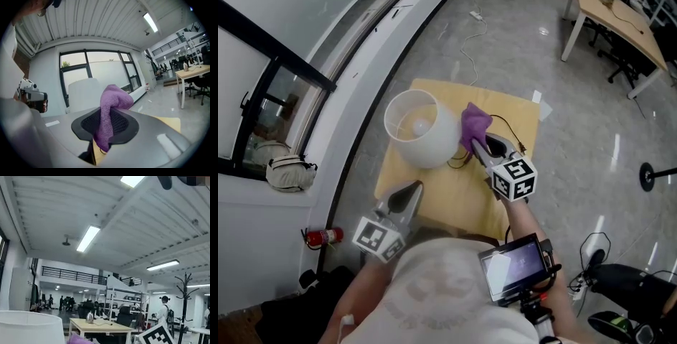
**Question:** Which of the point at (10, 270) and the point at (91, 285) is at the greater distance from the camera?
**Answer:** The point at (91, 285).

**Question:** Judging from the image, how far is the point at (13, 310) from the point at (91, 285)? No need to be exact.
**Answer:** Approximately 3.2 m.

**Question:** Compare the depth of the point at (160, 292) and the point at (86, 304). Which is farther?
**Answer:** The point at (160, 292).

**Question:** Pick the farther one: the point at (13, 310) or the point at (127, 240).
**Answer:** The point at (127, 240).

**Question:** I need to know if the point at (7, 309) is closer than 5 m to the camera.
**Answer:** Yes.

